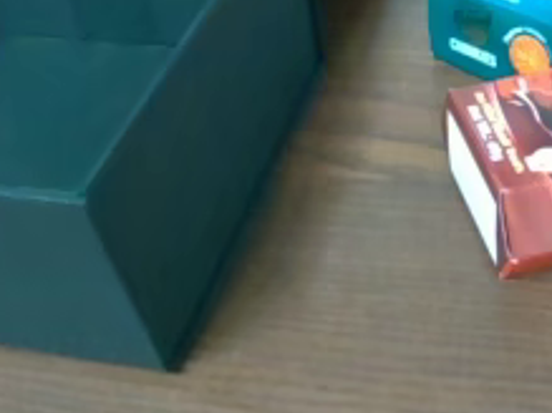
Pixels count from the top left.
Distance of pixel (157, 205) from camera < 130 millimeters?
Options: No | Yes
No
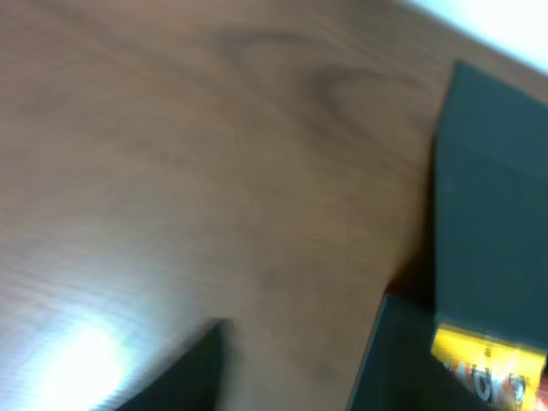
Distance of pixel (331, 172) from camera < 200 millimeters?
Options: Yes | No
No
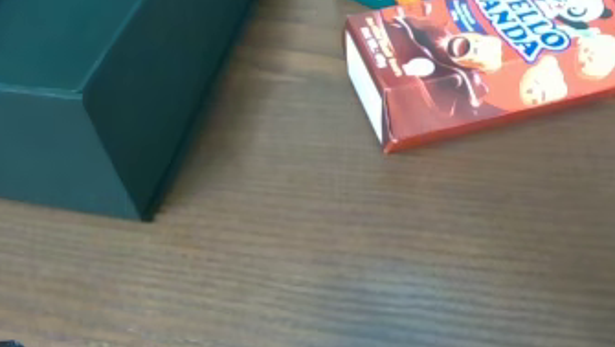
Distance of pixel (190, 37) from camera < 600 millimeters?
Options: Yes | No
Yes
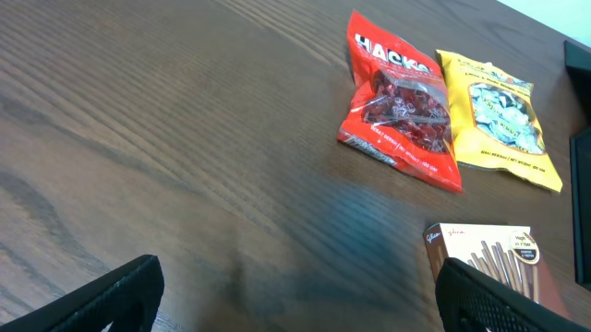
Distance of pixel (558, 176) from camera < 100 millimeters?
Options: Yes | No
No
